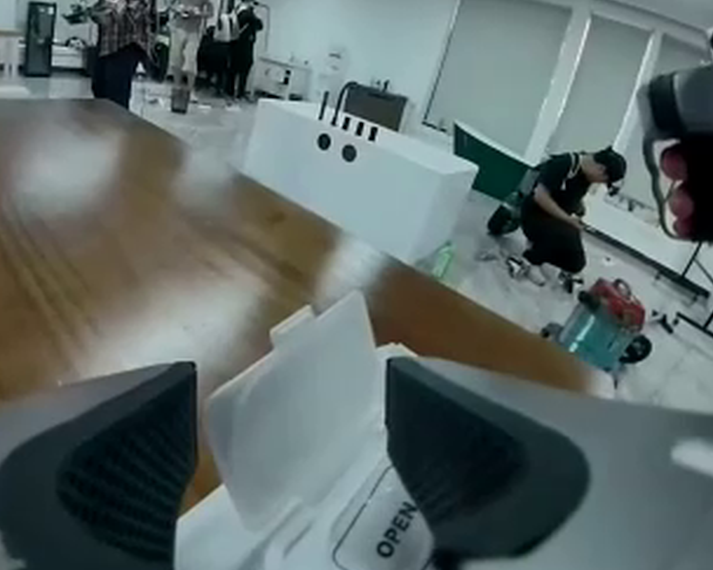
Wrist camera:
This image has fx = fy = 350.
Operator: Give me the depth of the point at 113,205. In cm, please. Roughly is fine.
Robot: Approximately 31 cm.
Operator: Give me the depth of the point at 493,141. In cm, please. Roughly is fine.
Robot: Approximately 415 cm.
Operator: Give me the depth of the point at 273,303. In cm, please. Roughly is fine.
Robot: Approximately 29 cm.
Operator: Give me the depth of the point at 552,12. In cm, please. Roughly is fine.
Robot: Approximately 336 cm.
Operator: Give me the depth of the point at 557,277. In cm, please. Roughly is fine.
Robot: Approximately 264 cm.
